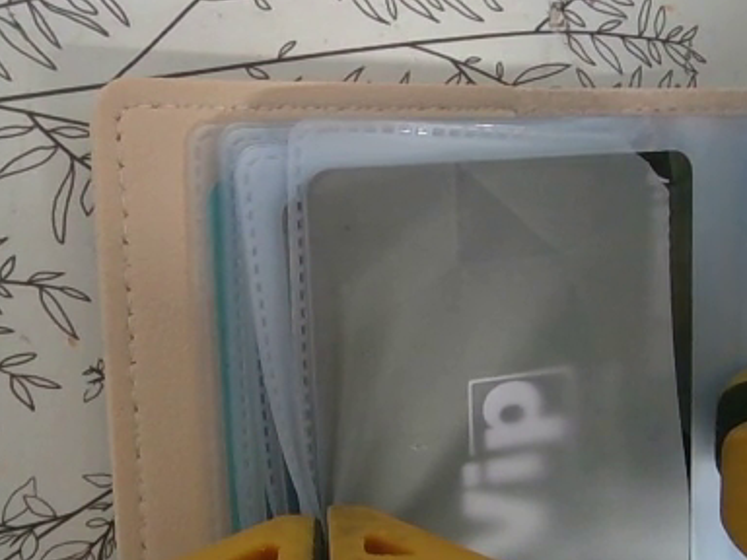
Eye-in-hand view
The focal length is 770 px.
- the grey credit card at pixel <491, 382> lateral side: right
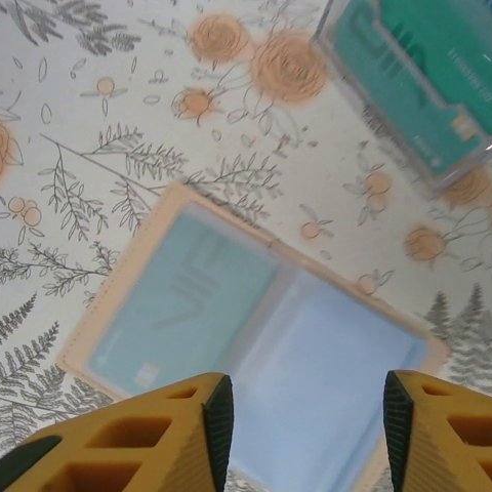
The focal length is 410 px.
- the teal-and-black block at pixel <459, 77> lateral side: right
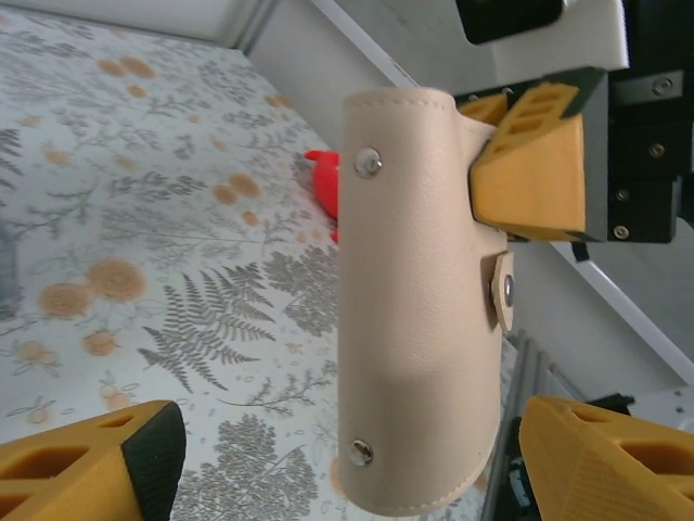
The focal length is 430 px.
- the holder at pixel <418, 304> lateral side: right
